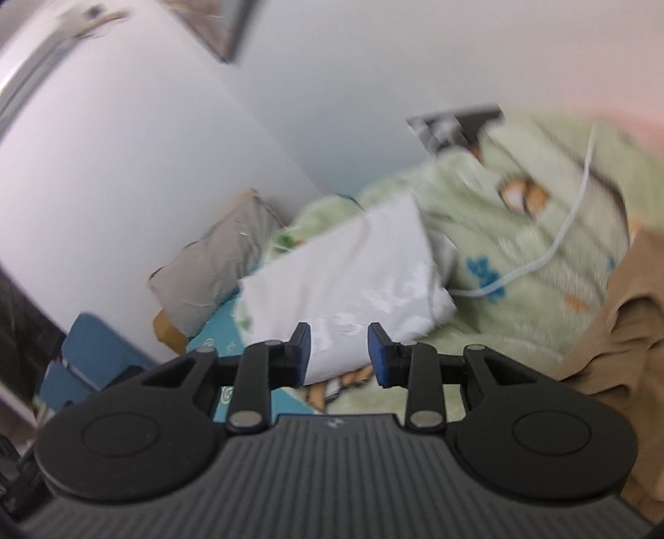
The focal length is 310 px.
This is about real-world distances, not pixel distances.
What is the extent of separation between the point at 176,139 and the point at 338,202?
1167 mm

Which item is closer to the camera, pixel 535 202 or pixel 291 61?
pixel 535 202

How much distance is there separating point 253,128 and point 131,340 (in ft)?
4.191

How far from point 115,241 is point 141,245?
14.3cm

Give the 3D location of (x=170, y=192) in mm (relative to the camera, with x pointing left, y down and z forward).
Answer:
(790, -309, 1286)

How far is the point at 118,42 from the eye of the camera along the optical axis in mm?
965

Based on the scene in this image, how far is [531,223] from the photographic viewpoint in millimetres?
296

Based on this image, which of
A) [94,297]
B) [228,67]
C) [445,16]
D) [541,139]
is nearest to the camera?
[541,139]

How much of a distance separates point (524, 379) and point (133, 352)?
1.752 m

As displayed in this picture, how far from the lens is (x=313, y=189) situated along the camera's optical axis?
1.568 metres

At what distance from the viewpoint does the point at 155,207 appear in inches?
50.01

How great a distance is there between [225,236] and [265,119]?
1.855 ft

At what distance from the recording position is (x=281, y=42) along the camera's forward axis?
0.728 m

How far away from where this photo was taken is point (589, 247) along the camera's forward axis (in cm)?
23.2

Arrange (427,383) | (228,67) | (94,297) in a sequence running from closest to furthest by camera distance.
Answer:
(427,383)
(228,67)
(94,297)

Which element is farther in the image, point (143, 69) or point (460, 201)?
point (143, 69)

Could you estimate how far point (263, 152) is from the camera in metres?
1.429

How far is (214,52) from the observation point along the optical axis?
3.195 feet

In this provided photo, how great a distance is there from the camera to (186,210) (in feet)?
4.382

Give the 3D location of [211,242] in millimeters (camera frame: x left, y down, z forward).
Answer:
(543, -63, 1260)

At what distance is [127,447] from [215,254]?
1296 mm

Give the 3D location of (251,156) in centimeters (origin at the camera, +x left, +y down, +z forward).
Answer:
(41.7, -49.4, 140.8)
